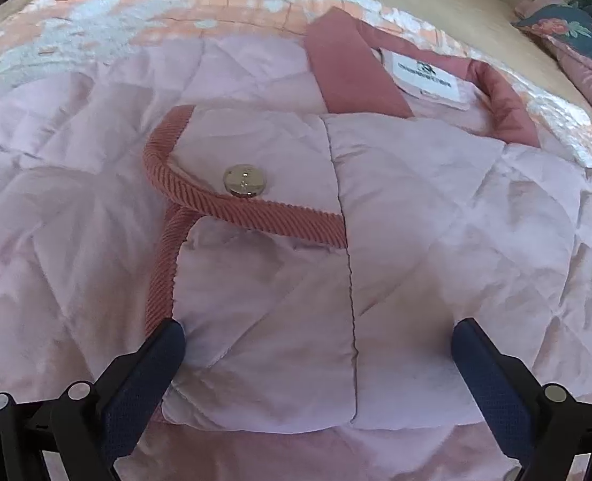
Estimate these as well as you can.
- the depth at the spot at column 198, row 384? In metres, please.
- 0.099 metres.
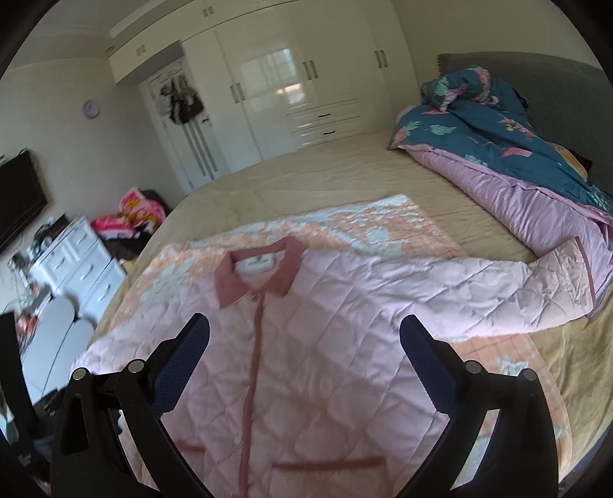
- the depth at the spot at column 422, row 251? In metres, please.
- 0.479 metres.
